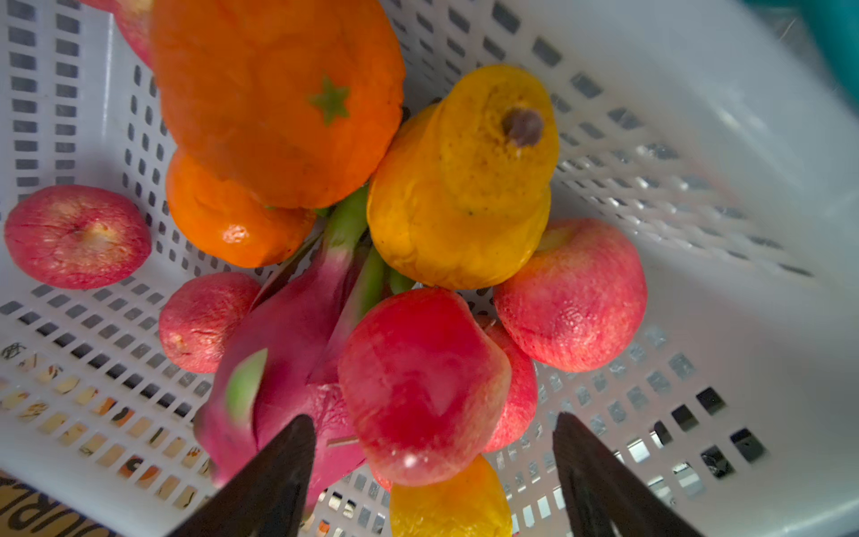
[request] Suppose a pointer is wrongly resting on the red apple at x=418, y=381 instead of the dragon fruit at x=288, y=362. To fix it, should it slide left or right in the picture?
[reply] Left
[request] Cutting a strip off one side of this photo to lose the dragon fruit at x=288, y=362 but keep the red apple at x=418, y=381, which side should I cut, right or left?
[reply] Left
